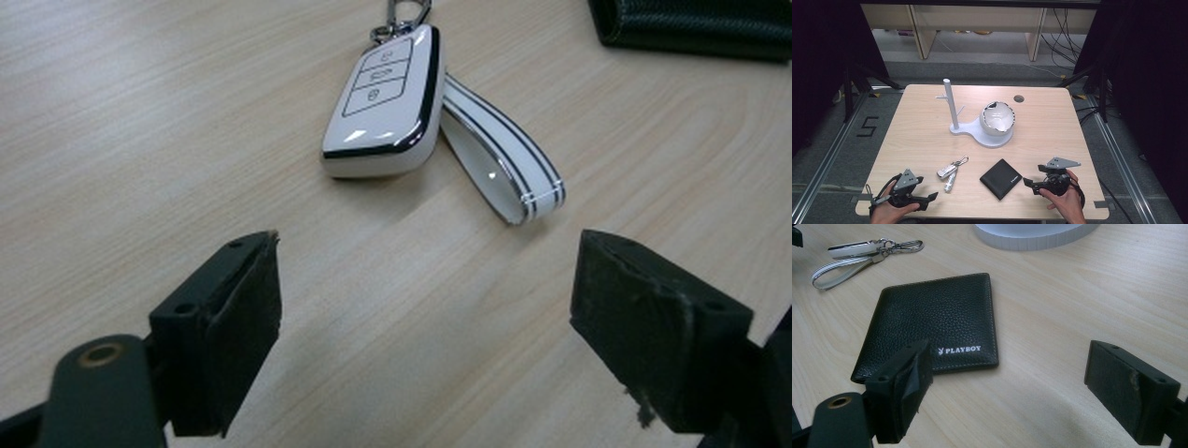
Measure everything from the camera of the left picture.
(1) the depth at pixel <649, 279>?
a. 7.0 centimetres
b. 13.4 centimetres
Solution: a. 7.0 centimetres
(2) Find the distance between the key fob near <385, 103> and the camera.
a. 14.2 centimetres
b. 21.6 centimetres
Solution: a. 14.2 centimetres
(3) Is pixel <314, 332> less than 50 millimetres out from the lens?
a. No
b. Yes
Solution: a. No
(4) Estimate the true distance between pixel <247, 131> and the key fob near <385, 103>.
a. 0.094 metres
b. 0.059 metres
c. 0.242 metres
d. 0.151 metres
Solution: b. 0.059 metres
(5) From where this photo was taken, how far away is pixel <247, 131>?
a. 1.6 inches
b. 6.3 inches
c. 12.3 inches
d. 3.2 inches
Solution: b. 6.3 inches
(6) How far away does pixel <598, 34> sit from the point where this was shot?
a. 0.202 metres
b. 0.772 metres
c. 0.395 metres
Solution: a. 0.202 metres
